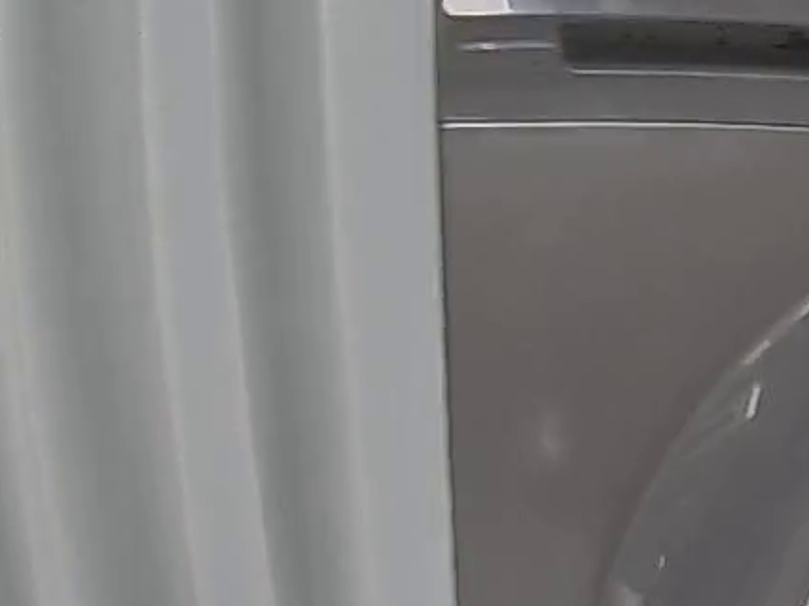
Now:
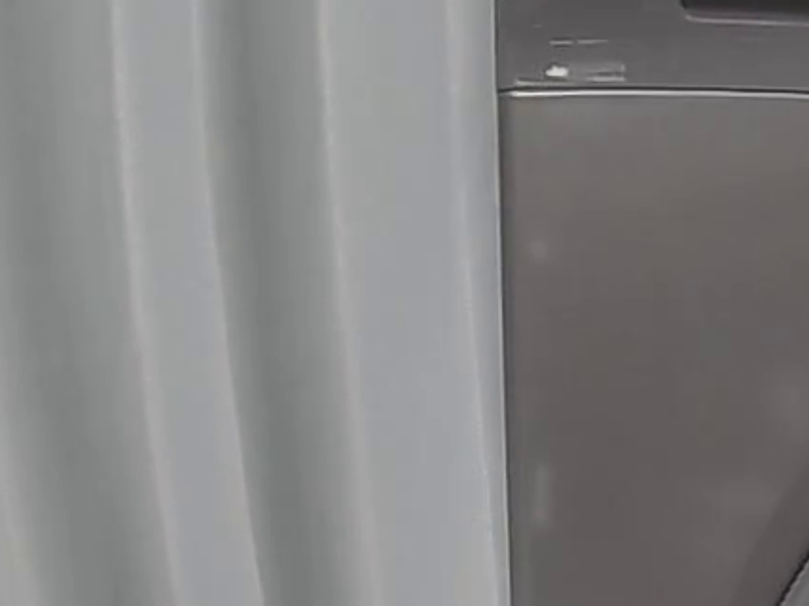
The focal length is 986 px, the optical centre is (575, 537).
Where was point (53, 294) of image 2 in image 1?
[87, 281]
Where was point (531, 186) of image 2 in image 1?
[457, 193]
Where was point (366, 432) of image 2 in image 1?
[361, 405]
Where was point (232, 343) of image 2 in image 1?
[243, 325]
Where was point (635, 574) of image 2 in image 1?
[537, 479]
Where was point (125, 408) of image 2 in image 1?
[149, 382]
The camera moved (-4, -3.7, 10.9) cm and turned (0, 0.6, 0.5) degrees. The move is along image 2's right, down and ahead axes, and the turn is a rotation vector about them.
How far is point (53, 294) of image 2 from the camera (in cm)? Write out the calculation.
Match in image 1: (87, 281)
Lens distortion: too large to triangulate
Estimated depth ≈ 76.7 cm
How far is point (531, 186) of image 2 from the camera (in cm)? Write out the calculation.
Match in image 1: (457, 193)
Lens distortion: too large to triangulate
Estimated depth ≈ 27.7 cm
